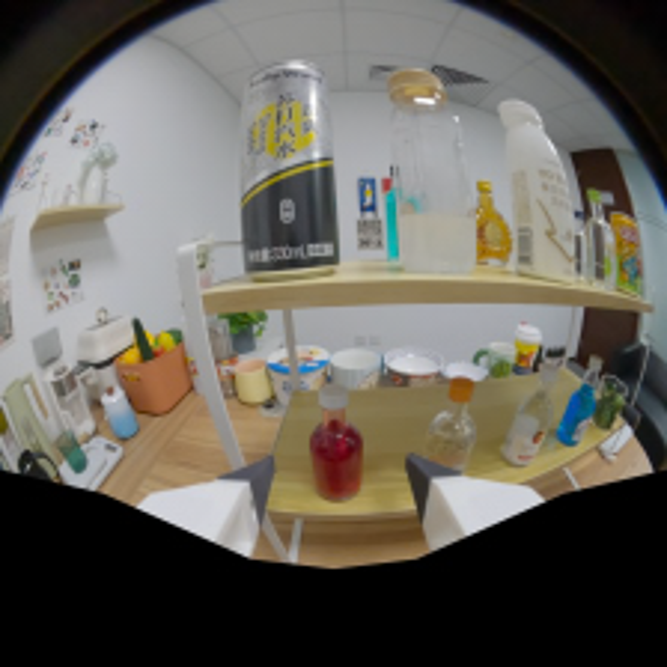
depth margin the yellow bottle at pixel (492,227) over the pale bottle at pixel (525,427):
46 millimeters
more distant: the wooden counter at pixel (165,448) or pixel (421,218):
The wooden counter at pixel (165,448)
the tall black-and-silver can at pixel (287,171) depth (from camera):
106 millimeters
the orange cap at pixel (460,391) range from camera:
156 millimeters
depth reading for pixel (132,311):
810 millimeters
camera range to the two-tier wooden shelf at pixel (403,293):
111 millimeters
